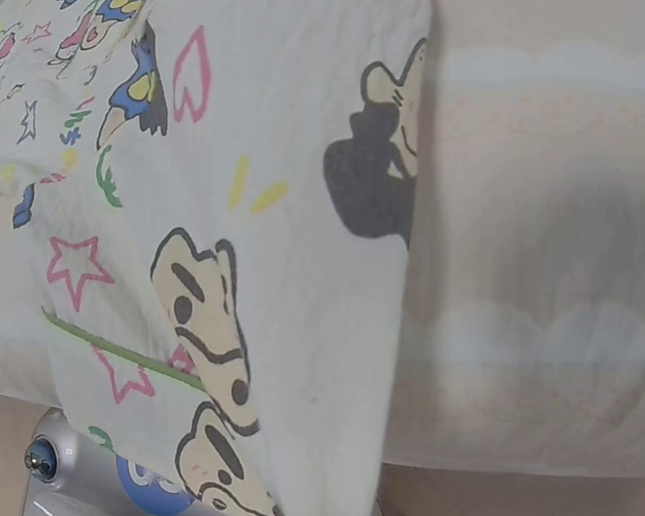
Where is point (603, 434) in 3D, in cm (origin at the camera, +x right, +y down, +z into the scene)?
(8.1, 4.6, 8.3)

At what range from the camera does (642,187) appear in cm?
8.2

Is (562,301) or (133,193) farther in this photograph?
(133,193)

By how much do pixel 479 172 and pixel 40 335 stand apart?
166 mm

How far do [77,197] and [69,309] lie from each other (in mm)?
39

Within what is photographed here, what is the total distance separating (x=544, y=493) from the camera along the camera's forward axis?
0.39m

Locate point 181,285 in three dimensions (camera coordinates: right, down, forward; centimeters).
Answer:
(-3.4, 0.6, 8.7)

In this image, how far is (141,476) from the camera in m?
0.26

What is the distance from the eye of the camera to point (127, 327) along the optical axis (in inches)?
3.85

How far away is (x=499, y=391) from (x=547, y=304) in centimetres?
2.4

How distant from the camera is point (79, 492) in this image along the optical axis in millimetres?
279

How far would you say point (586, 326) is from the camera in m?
0.08

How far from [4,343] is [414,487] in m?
0.49

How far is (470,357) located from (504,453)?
40mm

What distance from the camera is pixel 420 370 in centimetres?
8.5

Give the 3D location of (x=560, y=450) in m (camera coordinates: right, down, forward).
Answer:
(0.072, 0.054, 0.090)

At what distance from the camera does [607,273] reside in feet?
0.26

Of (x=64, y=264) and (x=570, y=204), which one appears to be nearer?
(x=570, y=204)

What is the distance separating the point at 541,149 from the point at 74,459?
421 millimetres

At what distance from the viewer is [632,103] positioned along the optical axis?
8.9 cm
